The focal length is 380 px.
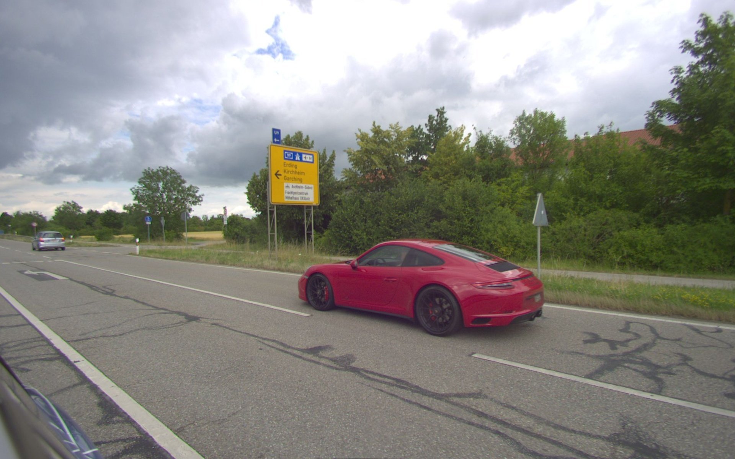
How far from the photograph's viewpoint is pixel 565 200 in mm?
15768

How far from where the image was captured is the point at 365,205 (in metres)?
21.4

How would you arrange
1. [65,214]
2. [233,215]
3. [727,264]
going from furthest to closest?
[65,214] > [233,215] > [727,264]

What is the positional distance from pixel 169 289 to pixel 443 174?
1670 centimetres

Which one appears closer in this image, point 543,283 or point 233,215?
point 543,283

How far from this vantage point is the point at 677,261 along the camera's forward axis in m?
12.1

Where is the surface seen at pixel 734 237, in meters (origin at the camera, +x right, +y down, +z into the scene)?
(10.88, 0.27, 11.16)

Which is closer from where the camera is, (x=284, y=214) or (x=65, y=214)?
(x=284, y=214)

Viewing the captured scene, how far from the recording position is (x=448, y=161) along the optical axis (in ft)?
75.1

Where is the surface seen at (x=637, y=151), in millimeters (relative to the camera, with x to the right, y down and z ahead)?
(11077, -2987, 15331)

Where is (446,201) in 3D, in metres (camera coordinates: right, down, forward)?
(3.92, -1.22, 17.78)

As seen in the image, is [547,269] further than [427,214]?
No

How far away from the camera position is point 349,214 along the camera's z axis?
21.2 meters

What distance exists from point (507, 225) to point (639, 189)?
649 centimetres

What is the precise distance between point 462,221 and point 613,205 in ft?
20.4

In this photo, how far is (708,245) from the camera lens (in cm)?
1182

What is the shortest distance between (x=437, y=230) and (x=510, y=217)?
134 inches

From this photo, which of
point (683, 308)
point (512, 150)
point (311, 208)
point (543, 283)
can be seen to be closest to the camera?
point (543, 283)

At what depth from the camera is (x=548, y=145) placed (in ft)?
67.7

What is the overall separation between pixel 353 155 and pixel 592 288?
19.8 m

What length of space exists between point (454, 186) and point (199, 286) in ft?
50.2

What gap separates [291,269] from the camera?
42.9 ft

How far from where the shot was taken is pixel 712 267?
11.8 metres
